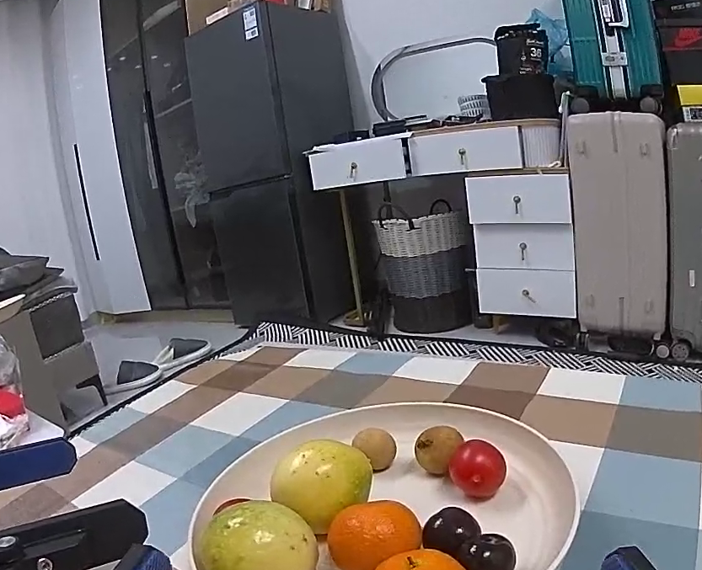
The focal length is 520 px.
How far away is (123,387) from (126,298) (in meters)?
1.589

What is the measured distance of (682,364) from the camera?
4.832 feet

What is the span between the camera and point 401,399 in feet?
1.438

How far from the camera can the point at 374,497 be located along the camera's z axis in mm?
302

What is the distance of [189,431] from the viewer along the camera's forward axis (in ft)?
1.455

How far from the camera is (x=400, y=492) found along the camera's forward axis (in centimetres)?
30.2

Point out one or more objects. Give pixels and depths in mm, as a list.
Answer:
- yellow guava [322, 485]: 257 mm
- cream plate [556, 492]: 253 mm
- green guava [261, 555]: 204 mm

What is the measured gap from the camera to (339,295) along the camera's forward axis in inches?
96.97

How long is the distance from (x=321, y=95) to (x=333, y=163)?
492mm

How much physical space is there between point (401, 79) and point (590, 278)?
1338mm

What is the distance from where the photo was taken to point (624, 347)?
1631 millimetres

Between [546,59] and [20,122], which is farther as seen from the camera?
[20,122]

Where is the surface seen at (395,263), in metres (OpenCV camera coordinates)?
(0.181, -0.088, 2.123)

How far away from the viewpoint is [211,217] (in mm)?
2742

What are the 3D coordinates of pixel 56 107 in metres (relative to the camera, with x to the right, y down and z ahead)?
(-2.319, -1.557, 3.506)

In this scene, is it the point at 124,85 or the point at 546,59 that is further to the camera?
the point at 124,85

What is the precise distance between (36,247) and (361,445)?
156.91 inches

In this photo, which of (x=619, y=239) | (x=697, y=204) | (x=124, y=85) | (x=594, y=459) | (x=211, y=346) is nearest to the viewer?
(x=594, y=459)
